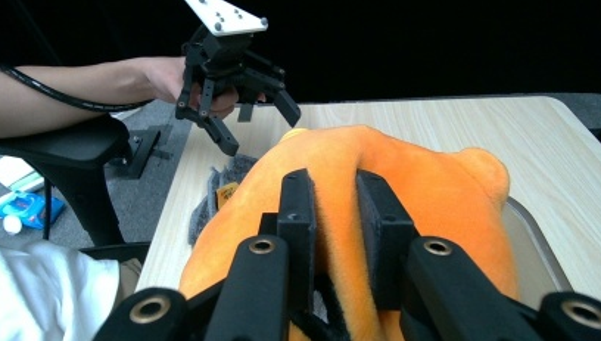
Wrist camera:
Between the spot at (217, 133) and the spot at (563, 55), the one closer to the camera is the spot at (217, 133).
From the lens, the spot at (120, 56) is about 124 cm away.
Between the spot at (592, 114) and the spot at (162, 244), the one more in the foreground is the spot at (162, 244).
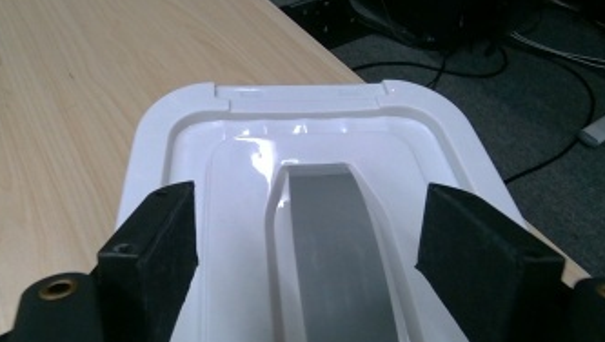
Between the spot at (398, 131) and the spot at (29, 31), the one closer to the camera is the spot at (398, 131).
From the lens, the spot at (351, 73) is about 44 cm away.
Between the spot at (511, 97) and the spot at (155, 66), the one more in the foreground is the spot at (155, 66).
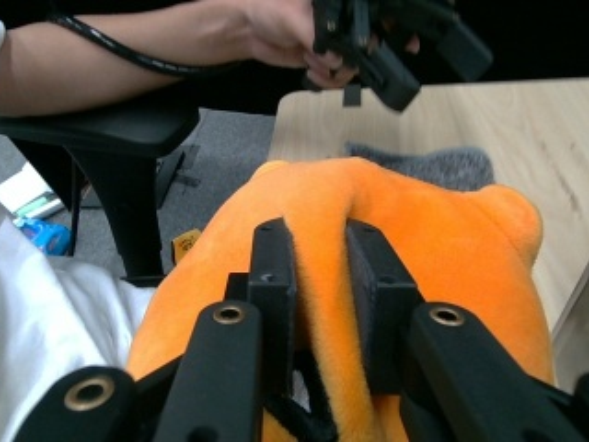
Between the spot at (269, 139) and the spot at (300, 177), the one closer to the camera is the spot at (300, 177).
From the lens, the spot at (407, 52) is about 32 cm away.
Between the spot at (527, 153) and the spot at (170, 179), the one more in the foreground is the spot at (527, 153).
